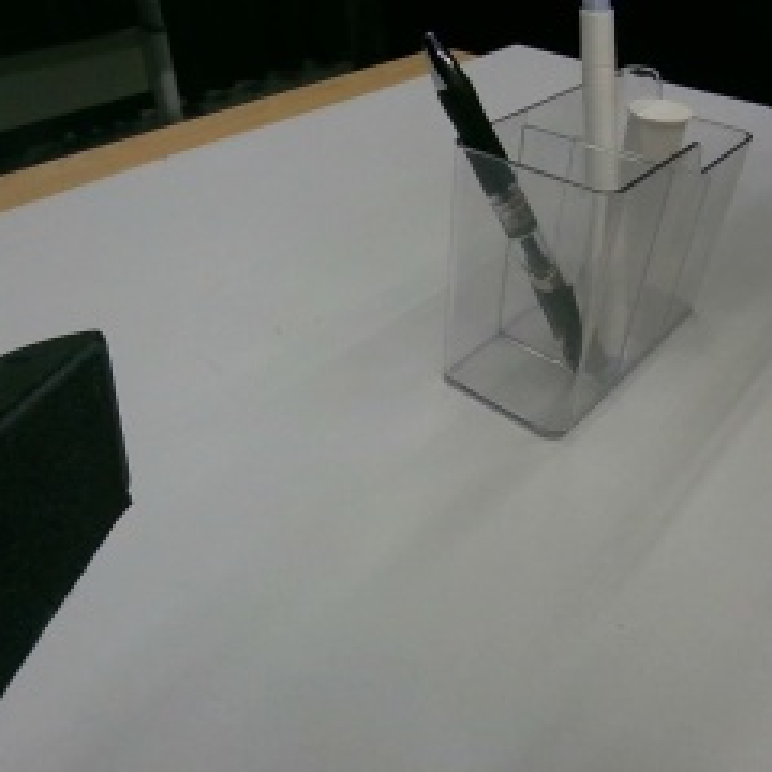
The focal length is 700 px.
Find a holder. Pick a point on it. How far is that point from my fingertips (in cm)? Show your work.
Where the fingertips would meet: pixel (477, 399), depth ≈ 11.2 cm
Holder: pixel (628, 210), depth ≈ 21.8 cm
Ahead = object depth − fingertip depth = 21.8 − 11.2 = 10.6 cm
Right of the fingertips ≈ 5.7 cm
Down from the fingertips ≈ -5.7 cm
Straight-line distance = √(ahead² + right² + down²) = √(10.6² + 5.7² + (-5.7)²) = 13.3 cm
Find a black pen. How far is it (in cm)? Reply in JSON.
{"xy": [458, 101], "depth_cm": 22.2}
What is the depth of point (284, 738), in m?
0.183
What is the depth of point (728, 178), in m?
0.284
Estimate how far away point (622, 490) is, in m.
0.252
